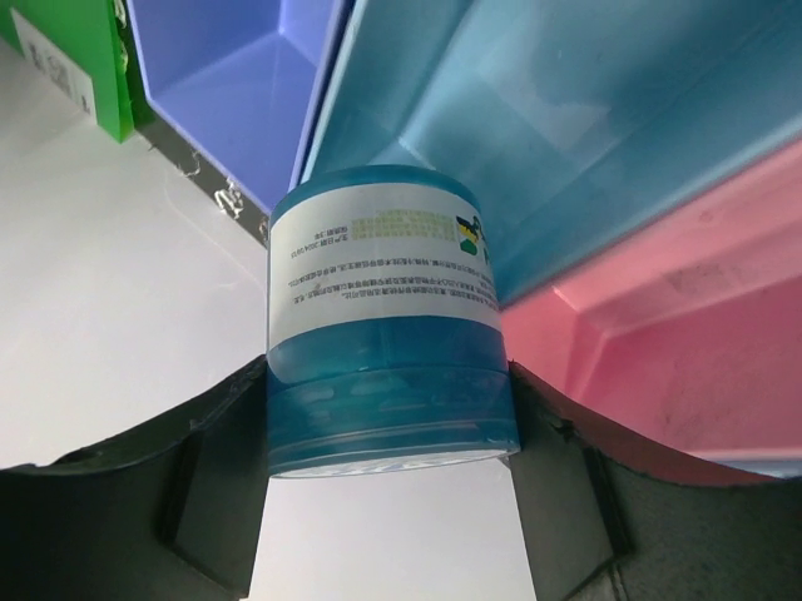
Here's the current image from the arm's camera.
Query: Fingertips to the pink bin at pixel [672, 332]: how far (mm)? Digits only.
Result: 123
